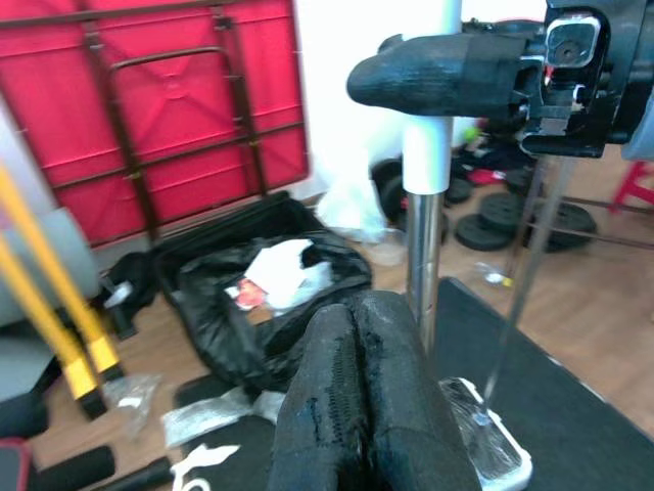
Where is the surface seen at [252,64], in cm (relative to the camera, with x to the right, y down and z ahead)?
(-23.5, -52.2, 120.1)

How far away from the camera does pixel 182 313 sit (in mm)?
917

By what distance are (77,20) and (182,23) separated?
237 millimetres

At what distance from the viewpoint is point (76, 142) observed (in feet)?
3.429

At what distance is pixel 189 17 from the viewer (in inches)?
41.55

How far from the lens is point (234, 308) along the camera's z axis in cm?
93.3

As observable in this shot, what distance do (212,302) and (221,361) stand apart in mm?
169

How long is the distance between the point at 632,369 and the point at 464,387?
1.522 feet

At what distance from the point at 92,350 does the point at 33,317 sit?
0.175 m

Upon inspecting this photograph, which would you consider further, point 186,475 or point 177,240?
point 177,240

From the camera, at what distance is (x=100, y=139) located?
1073mm

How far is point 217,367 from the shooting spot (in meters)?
0.863

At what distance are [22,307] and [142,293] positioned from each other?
0.326 meters

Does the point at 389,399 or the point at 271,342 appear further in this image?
the point at 271,342

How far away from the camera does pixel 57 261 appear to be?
3.119ft

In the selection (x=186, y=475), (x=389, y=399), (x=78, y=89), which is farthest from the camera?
(x=78, y=89)

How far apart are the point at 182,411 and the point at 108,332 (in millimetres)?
390

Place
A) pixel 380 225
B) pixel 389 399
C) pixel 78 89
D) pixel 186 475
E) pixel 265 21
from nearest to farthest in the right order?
1. pixel 389 399
2. pixel 186 475
3. pixel 78 89
4. pixel 265 21
5. pixel 380 225

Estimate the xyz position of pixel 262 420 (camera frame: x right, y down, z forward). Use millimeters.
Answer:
(-160, 396, 921)

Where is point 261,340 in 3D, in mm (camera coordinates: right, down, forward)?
(-159, 212, 908)

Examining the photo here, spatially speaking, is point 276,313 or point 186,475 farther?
point 276,313

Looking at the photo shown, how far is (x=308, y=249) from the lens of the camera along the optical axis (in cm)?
108.4

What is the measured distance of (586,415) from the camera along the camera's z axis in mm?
915
